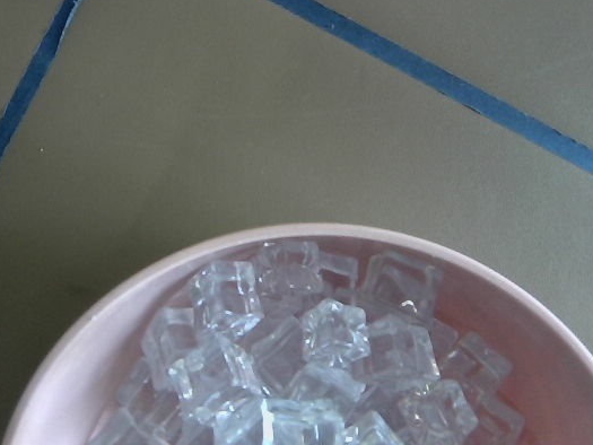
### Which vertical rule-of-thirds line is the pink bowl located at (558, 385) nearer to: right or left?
Right

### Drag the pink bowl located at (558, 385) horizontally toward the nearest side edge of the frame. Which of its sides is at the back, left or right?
Left

